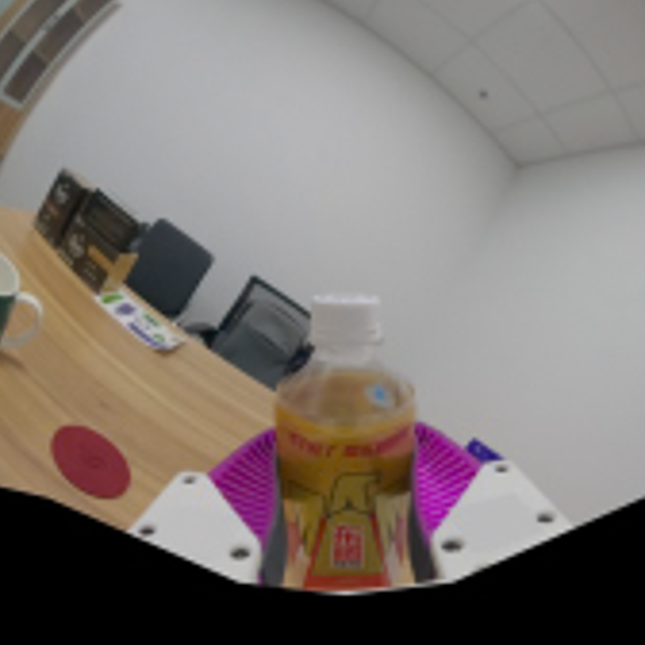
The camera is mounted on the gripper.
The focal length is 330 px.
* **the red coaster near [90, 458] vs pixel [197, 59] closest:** The red coaster near [90, 458].
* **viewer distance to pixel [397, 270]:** 191 cm.
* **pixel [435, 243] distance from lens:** 192 cm.
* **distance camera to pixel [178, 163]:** 152 cm.
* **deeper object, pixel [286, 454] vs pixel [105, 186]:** Pixel [105, 186].
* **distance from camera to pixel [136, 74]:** 131 cm.
